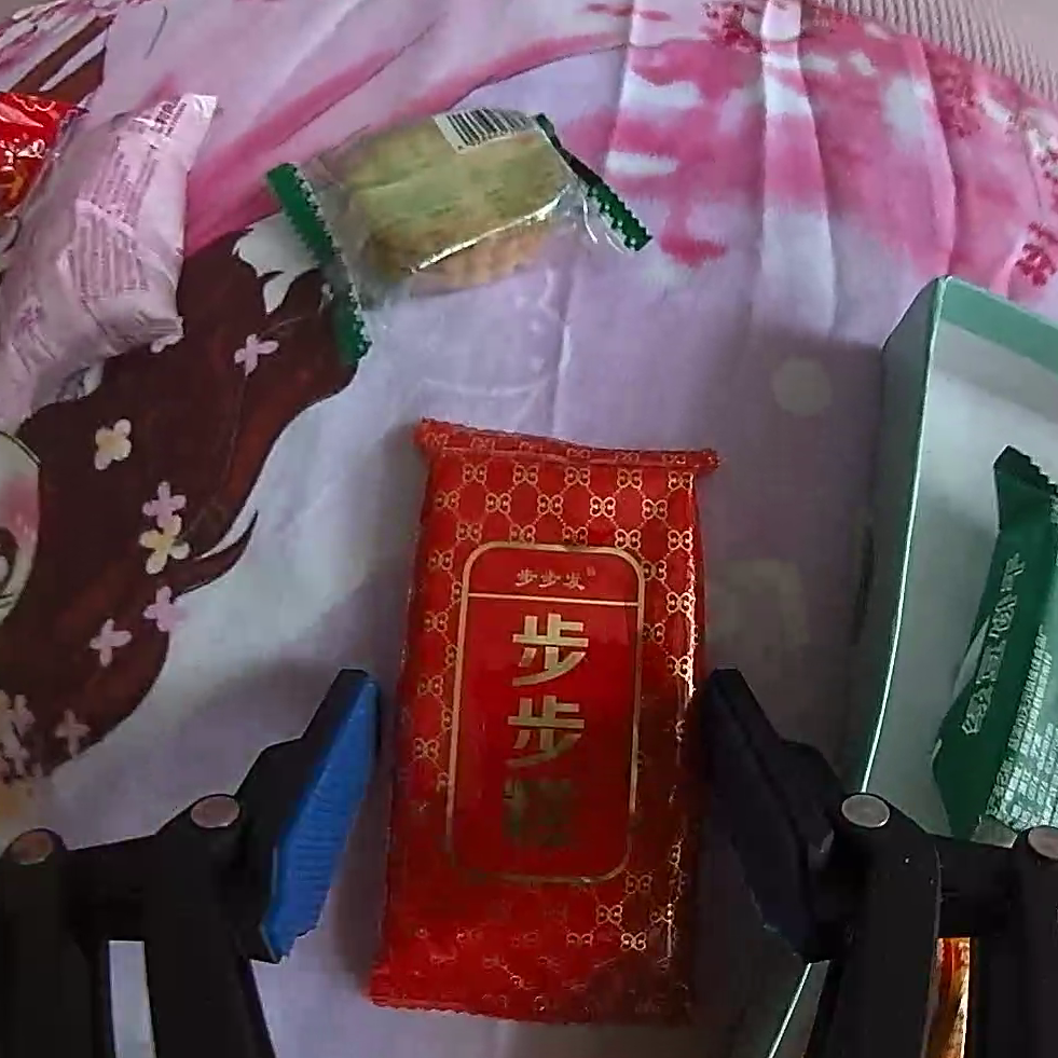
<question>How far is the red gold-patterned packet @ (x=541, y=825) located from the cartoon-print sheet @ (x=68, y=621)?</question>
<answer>117 mm</answer>
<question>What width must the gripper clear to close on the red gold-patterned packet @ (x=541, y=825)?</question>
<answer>49 mm</answer>
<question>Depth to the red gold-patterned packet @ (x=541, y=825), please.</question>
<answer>98 mm</answer>
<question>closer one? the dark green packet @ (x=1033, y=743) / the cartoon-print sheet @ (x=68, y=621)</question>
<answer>the dark green packet</answer>
